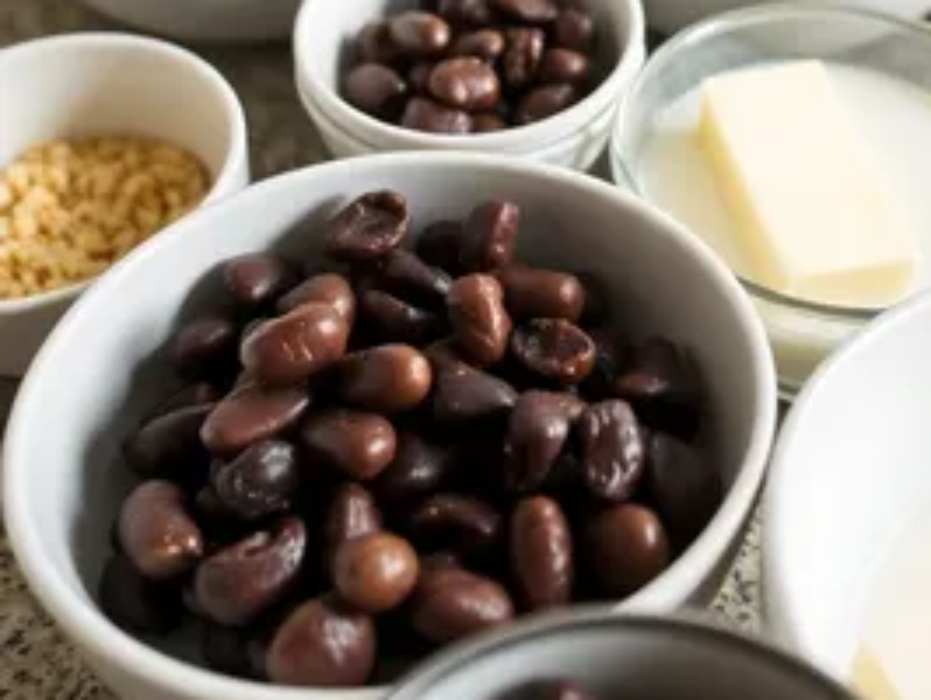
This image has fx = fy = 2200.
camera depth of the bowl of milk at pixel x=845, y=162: 58 cm.
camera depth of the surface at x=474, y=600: 46 cm.
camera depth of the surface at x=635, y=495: 49 cm.
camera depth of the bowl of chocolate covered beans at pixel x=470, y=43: 60 cm.
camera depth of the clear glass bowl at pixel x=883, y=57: 64 cm.
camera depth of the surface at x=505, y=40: 60 cm.
